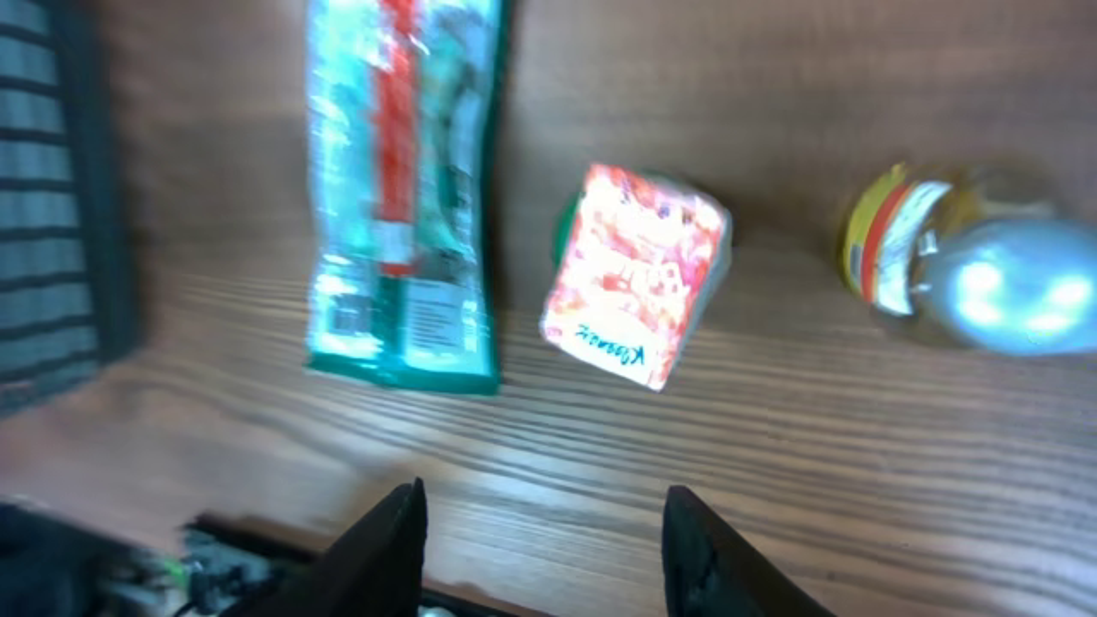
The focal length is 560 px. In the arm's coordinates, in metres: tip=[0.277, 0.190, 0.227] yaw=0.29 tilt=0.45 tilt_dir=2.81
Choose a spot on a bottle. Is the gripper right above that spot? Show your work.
Bottle: at (969, 257)
Spot straight below the gripper: (666, 348)
Offset right in the picture: about 0.075 m
Offset up in the picture: about 0.041 m
Picture right, in the arm's axes = (cos(yaw), sin(yaw)) = (cos(0.29), sin(0.29)) = (0.958, 0.286)
Picture up, in the arm's axes = (-sin(yaw), cos(yaw)) = (-0.286, 0.958)
Move = offset right * picture right + offset up * picture up = 0.075 * (0.958, 0.286) + 0.041 * (-0.286, 0.958) = (0.060, 0.061) m
New position = tip + move = (0.277, 0.190) + (0.060, 0.061) = (0.337, 0.251) m
Length of the move = sqrt(0.060^2 + 0.061^2) = 0.086 m
Lined up (within 0.02 m)? 0.086 >= 0.02, so no
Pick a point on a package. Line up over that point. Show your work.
Package: at (405, 53)
Spot straight below the gripper: (666, 348)
Offset right in the picture: about -0.152 m
Offset up in the picture: about 0.133 m
Picture right, in the arm's axes = (cos(yaw), sin(yaw)) = (cos(0.29), sin(0.29)) = (0.958, 0.286)
Picture up, in the arm's axes = (-sin(yaw), cos(yaw)) = (-0.286, 0.958)
Move = offset right * picture right + offset up * picture up = -0.152 * (0.958, 0.286) + 0.133 * (-0.286, 0.958) = (-0.184, 0.084) m
New position = tip + move = (0.277, 0.190) + (-0.184, 0.084) = (0.093, 0.274) m
Length of the move = sqrt((-0.184)^2 + 0.084^2) = 0.202 m
Lined up to begin with (within 0.02 m)? 0.202 >= 0.02, so no
